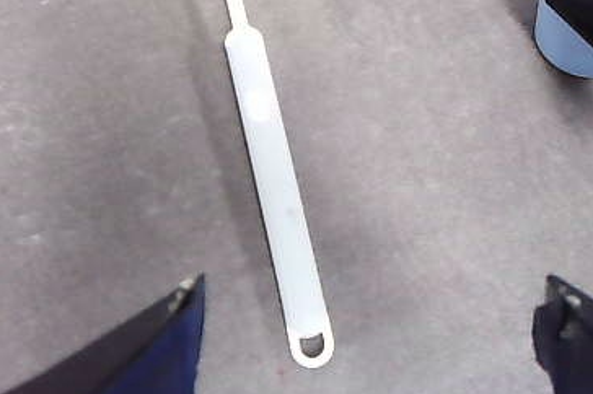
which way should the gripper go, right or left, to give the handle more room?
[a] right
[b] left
a
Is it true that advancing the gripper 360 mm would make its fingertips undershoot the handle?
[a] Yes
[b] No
b
